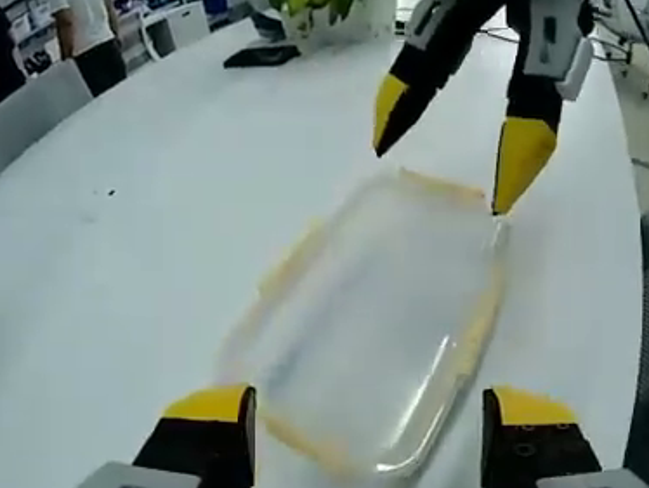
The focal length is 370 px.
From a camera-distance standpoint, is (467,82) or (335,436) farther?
(467,82)

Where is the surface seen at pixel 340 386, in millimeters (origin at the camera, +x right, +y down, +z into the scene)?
(9, 90, 220)

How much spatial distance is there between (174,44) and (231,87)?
273.3 cm

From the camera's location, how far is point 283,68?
635mm

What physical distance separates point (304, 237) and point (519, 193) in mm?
196

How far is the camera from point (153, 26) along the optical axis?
2.558m

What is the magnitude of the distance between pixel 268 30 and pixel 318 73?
32.6cm

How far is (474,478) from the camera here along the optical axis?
16.2cm

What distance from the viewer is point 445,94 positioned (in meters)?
0.466

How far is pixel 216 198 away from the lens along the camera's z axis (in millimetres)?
377

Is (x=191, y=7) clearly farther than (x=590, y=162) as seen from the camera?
Yes

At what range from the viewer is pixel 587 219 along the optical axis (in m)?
0.270

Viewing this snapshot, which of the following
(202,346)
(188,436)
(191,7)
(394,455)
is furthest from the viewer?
(191,7)

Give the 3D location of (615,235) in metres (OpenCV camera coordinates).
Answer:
(0.255, -0.004, 0.251)

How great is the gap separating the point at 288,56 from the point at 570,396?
718 mm

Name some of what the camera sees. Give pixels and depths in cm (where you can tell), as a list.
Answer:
- white table [117, 261]: 33.7 cm
- clear container [373, 323]

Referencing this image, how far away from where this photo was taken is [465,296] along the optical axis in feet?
0.810

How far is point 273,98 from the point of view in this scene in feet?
1.763
